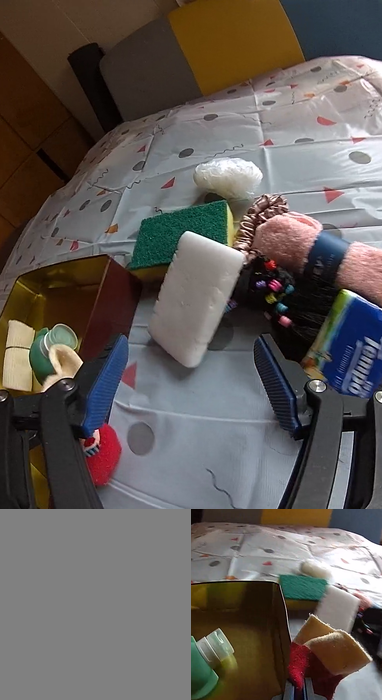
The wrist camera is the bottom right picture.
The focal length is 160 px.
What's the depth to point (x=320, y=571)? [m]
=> 0.341 m
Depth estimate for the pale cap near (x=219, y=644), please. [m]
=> 0.155 m
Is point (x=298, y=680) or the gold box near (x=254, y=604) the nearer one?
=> point (x=298, y=680)
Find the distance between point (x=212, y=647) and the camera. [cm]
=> 15.2 cm
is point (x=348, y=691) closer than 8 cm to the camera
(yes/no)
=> no
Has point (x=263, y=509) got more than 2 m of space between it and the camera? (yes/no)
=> no
